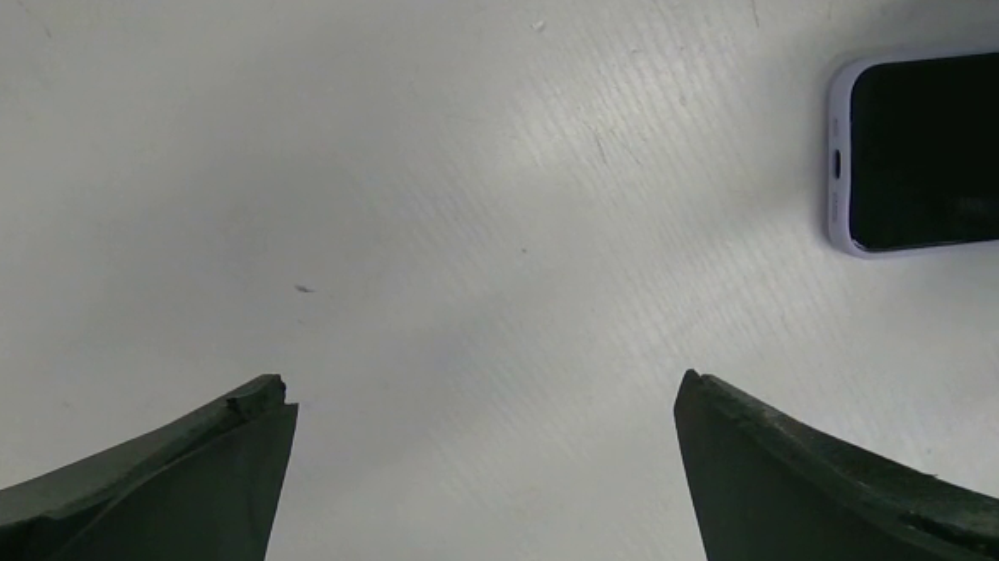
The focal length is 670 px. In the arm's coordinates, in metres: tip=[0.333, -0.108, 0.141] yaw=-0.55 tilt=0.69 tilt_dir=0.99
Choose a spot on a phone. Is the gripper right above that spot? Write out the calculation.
Phone: pixel (928, 131)
Where the gripper would land: (487, 298)
Offset right in the image: about 0.165 m
Offset up in the image: about 0.065 m
Image right, in the arm's axes = (cos(yaw), sin(yaw)) = (cos(-0.55), sin(-0.55)) = (0.853, -0.523)
Image up, in the arm's axes = (-sin(yaw), cos(yaw)) = (0.523, 0.853)
Move = offset right * image right + offset up * image up = 0.165 * (0.853, -0.523) + 0.065 * (0.523, 0.853) = (0.175, -0.031) m
Goal = tip + move = (0.333, -0.108) + (0.175, -0.031) = (0.508, -0.139) m
Length of the move = sqrt(0.175^2 + (-0.031)^2) = 0.178 m
Lined up (within 0.02 m)? 0.178 >= 0.02, so no
